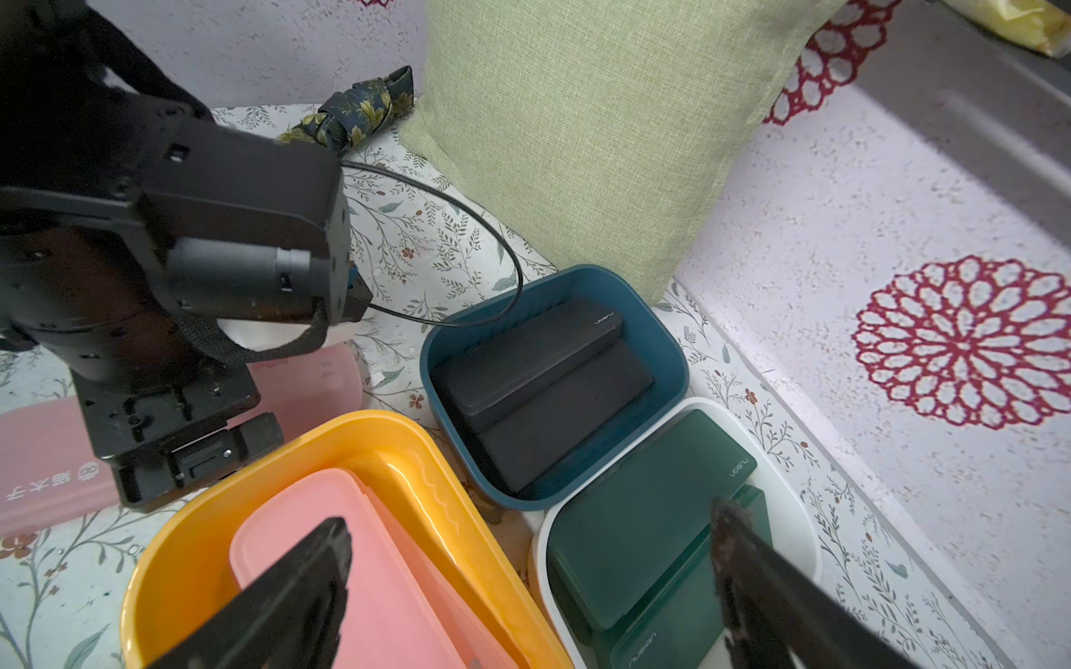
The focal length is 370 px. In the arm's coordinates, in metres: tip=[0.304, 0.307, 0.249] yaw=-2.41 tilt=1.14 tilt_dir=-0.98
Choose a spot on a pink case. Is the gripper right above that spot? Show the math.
Pink case: pixel (392, 633)
Where the gripper would land: (446, 595)
Error right in the image ≈ -0.029 m
Error up in the image ≈ -0.019 m
Image right, in the arm's axes = (cos(yaw), sin(yaw)) = (cos(-2.41), sin(-2.41)) = (-0.744, -0.668)
Image up, in the arm's axes = (-sin(yaw), cos(yaw)) = (0.668, -0.744)
Move = error right × image right + error up × image up = -0.029 × (-0.744, -0.668) + (-0.019) × (0.668, -0.744) = (0.009, 0.034) m
Goal = tip + move = (0.304, 0.307) + (0.009, 0.034) = (0.313, 0.341) m
Length of the move = √(0.009² + 0.034²) = 0.035 m
Lined up (within 0.02 m)? 0.035 ≥ 0.02, so no
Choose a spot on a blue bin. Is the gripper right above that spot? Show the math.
Blue bin: pixel (589, 282)
Where the gripper would land: (446, 595)
Error right in the image ≈ 0.120 m
Error up in the image ≈ 0.279 m
Image right, in the arm's axes = (cos(yaw), sin(yaw)) = (cos(-2.41), sin(-2.41)) = (-0.744, -0.668)
Image up, in the arm's axes = (-sin(yaw), cos(yaw)) = (0.668, -0.744)
Move = error right × image right + error up × image up = 0.120 × (-0.744, -0.668) + 0.279 × (0.668, -0.744) = (0.097, -0.288) m
Goal = tip + move = (0.304, 0.307) + (0.097, -0.288) = (0.401, 0.019) m
Length of the move = √(0.097² + (-0.288)²) = 0.304 m
Lined up (within 0.02 m)? 0.304 ≥ 0.02, so no
